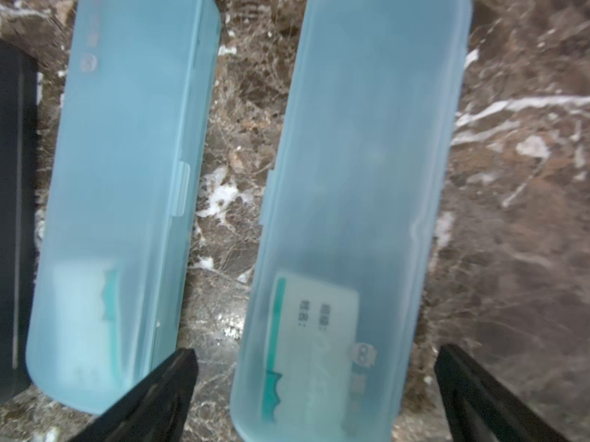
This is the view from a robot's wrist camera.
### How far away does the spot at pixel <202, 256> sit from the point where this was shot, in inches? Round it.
Maybe 6 inches.

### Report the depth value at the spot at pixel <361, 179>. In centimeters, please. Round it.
Its depth is about 11 centimeters.

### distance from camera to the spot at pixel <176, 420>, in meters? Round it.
The camera is 0.09 meters from the spot at pixel <176, 420>.

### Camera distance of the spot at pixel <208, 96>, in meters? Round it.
It's roughly 0.14 meters from the lens.

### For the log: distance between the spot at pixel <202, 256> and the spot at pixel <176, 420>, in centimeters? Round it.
Roughly 7 centimeters in a straight line.

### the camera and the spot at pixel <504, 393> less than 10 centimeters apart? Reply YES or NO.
YES

